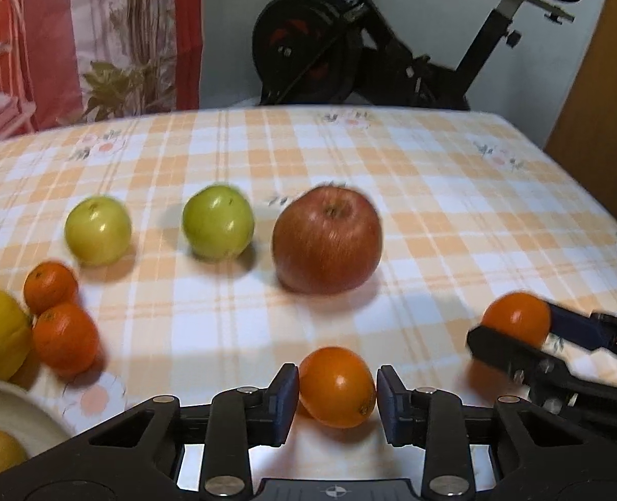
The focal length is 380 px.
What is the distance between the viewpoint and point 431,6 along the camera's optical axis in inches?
43.65

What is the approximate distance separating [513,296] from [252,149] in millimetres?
265

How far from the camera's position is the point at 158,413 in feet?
0.28

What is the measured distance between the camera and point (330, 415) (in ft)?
0.47

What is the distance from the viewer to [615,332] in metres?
0.15

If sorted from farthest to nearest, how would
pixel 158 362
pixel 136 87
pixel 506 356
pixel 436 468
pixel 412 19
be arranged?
pixel 412 19 > pixel 136 87 > pixel 158 362 > pixel 506 356 > pixel 436 468

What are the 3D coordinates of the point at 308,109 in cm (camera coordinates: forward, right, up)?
(43.1, -0.2, 16.7)

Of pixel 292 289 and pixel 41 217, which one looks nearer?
pixel 292 289

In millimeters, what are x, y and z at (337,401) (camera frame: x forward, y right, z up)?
(141, 11, -59)

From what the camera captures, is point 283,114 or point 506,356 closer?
point 506,356

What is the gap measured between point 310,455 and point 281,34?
1384 mm

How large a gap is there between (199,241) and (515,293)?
18.1 centimetres

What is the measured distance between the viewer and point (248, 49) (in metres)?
1.40

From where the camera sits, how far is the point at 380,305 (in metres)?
0.23

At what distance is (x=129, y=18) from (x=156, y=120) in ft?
1.61

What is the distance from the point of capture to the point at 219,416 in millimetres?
86

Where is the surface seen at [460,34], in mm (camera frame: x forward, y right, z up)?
(1104, 511, 770)

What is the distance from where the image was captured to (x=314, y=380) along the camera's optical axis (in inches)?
5.78

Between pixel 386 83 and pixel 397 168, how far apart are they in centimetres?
91.6

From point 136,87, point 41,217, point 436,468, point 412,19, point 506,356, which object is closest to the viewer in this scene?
point 436,468

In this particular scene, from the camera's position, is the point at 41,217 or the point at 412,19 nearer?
the point at 41,217

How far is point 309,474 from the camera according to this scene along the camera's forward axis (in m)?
0.15

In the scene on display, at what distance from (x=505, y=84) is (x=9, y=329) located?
1422 millimetres
